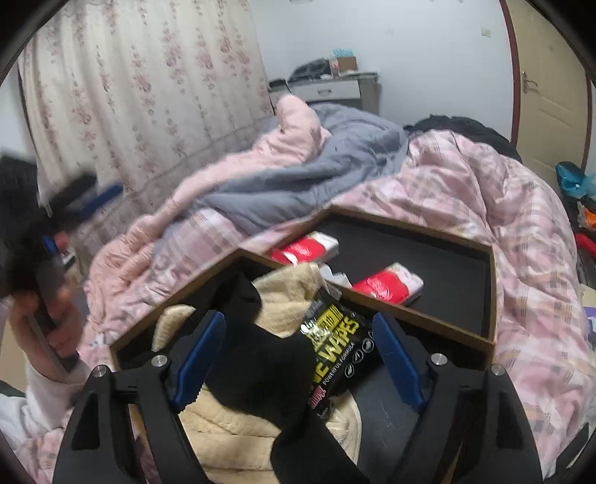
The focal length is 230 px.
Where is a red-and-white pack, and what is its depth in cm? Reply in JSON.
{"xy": [315, 247], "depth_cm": 34.6}
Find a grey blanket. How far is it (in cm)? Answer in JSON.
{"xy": [367, 146], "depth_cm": 52.9}
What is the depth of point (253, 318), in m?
0.221
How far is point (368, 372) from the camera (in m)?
0.195
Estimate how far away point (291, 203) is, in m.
0.449
